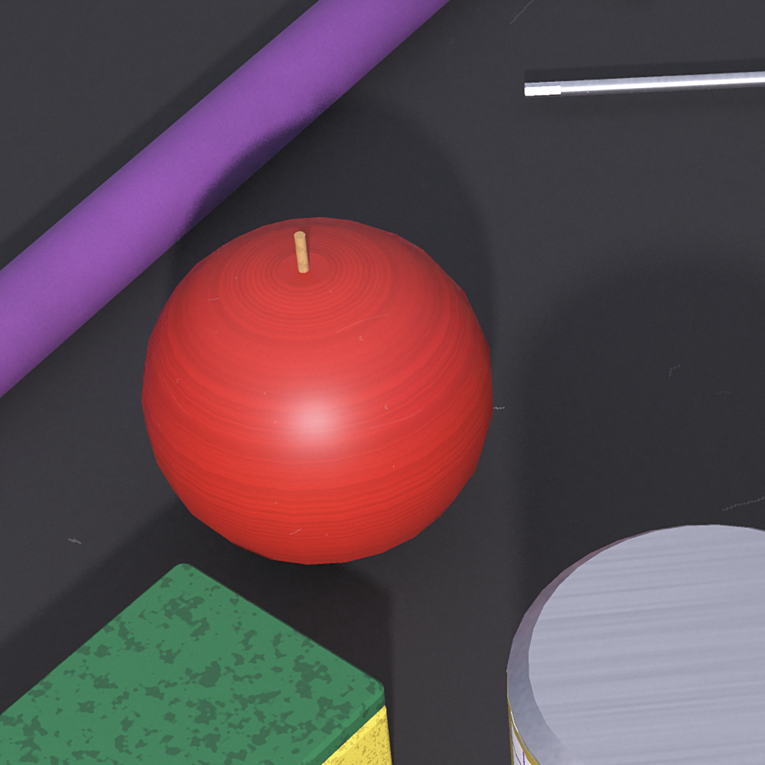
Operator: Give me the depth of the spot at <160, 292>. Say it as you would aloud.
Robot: Thirty inches.
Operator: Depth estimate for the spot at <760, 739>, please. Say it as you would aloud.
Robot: Twenty inches.
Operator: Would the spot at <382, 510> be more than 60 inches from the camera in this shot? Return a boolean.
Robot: False
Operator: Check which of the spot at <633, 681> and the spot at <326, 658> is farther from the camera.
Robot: The spot at <326, 658>.
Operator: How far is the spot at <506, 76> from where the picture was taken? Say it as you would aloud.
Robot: Thirty-two inches.
